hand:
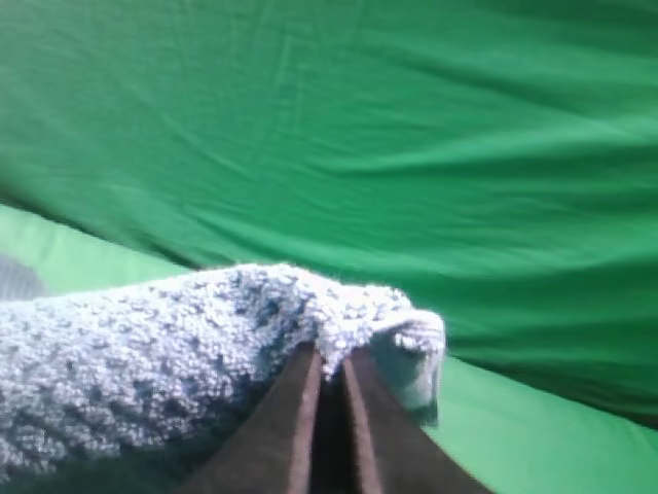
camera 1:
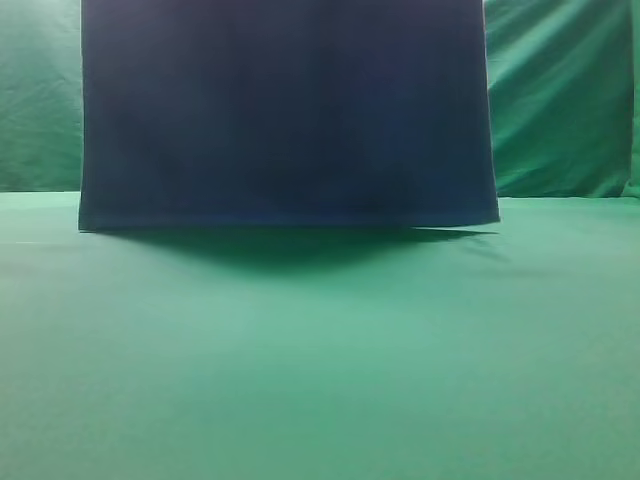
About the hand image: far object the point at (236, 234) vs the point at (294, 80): The point at (236, 234)
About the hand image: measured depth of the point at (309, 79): 40.5 centimeters
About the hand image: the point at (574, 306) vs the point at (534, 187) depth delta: 6.6 centimeters
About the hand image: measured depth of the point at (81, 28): 44.4 centimeters
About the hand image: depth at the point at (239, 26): 39.3 centimeters
